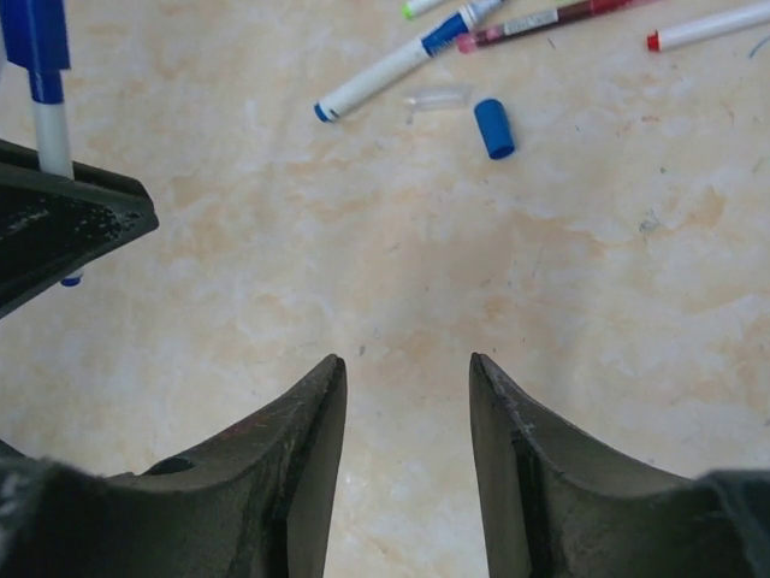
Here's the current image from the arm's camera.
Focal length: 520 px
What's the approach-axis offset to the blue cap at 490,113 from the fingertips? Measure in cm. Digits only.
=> 17.7
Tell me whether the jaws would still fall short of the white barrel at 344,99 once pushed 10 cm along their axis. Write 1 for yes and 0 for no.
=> 1
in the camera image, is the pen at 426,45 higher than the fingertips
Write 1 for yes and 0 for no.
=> 1
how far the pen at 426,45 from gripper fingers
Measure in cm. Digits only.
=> 23.1
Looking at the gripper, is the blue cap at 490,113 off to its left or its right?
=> right
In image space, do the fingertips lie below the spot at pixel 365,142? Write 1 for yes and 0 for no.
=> 1
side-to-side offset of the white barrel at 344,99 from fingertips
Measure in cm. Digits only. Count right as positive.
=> -4.4
